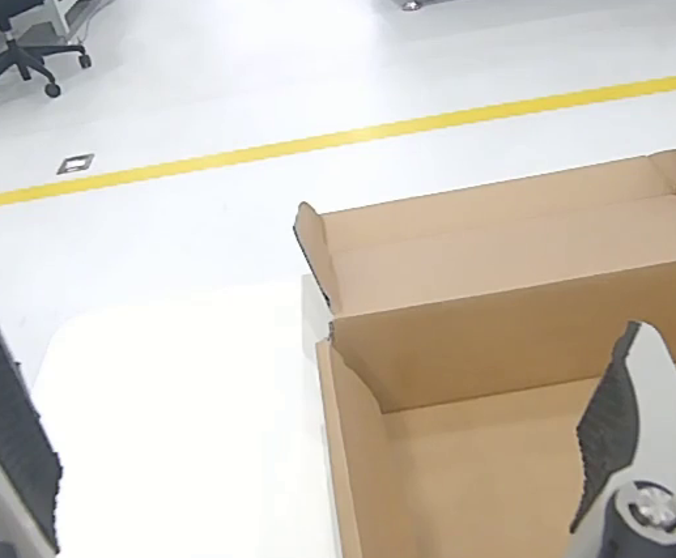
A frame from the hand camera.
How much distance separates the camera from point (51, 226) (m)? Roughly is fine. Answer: 1.94m
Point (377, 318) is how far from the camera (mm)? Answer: 351mm
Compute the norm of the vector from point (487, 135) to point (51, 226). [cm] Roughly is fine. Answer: 141cm
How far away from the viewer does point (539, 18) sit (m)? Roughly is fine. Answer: 2.65m
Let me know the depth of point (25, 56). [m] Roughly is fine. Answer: 2.83m
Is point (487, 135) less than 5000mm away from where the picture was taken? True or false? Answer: true
